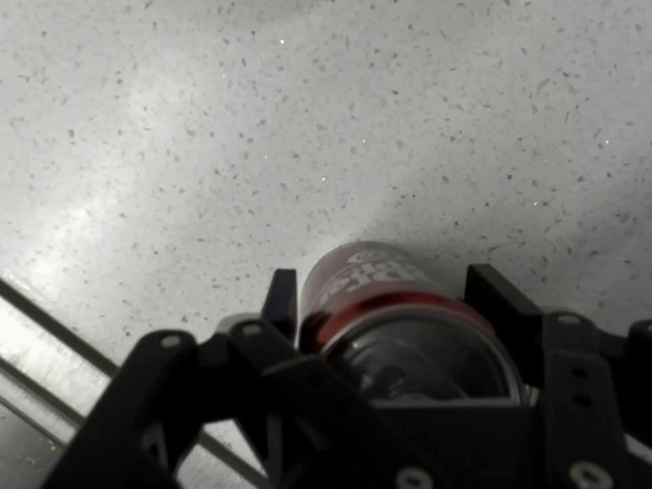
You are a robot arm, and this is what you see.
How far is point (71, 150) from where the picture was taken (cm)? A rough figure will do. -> 21 cm
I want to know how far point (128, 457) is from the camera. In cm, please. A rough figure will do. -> 8 cm
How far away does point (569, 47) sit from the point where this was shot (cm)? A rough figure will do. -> 21 cm
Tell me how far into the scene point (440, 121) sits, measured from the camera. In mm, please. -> 214 mm
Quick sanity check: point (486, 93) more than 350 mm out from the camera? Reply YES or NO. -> NO
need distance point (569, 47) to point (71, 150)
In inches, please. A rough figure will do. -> 8 in
